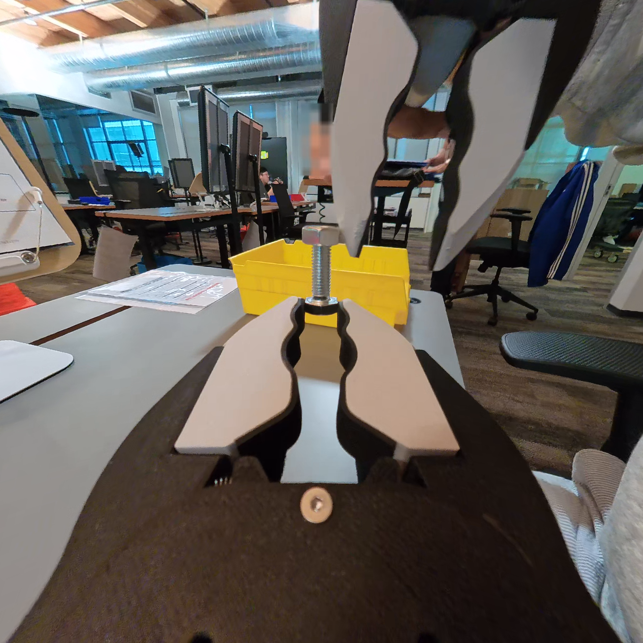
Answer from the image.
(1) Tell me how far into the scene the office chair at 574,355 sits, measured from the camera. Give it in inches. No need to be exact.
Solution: The office chair at 574,355 appears at a camera distance of 12 in.
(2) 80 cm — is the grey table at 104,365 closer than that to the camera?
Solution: yes
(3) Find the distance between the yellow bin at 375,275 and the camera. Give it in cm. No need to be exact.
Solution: In camera coordinates, the yellow bin at 375,275 has a depth of 38 cm.
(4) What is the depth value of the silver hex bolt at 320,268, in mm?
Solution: The camera sees the silver hex bolt at 320,268 at a depth of 129 mm.
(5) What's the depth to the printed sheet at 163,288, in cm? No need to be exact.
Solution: Looking through the camera, the printed sheet at 163,288 is about 61 cm away.
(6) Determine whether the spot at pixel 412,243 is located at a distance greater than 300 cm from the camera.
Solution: yes
